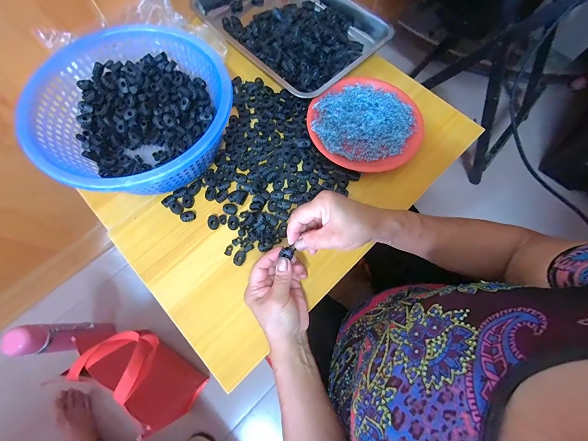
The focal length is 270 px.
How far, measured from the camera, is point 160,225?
16.17 inches

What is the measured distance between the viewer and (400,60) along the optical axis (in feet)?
3.957

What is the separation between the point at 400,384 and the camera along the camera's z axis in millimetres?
219

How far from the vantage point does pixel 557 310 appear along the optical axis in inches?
7.63

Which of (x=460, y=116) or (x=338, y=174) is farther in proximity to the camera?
(x=460, y=116)

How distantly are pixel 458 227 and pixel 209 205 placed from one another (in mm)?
349

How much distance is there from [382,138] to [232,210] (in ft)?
0.920

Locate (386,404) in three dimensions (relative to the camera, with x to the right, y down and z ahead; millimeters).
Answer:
(75, 149, 214)

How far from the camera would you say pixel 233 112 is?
0.480 metres

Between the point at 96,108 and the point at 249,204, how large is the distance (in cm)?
28.7

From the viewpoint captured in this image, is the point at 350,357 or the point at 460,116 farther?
the point at 460,116

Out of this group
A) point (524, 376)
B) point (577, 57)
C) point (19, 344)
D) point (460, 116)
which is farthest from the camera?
point (577, 57)

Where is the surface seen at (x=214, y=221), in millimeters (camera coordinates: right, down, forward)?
(-123, 1, 412)

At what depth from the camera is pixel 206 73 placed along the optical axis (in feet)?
1.423

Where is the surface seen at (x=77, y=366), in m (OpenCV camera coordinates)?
(-0.426, 0.287, 0.521)

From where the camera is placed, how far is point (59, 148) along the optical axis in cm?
38.0

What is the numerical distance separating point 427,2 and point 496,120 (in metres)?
0.651

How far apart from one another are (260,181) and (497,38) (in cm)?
124.8

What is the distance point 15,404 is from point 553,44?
2346 mm

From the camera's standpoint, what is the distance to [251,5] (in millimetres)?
597

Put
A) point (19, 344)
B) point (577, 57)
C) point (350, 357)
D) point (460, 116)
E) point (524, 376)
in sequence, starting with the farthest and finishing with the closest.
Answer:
point (577, 57)
point (19, 344)
point (460, 116)
point (350, 357)
point (524, 376)

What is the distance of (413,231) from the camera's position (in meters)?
0.311

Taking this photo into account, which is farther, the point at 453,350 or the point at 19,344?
the point at 19,344
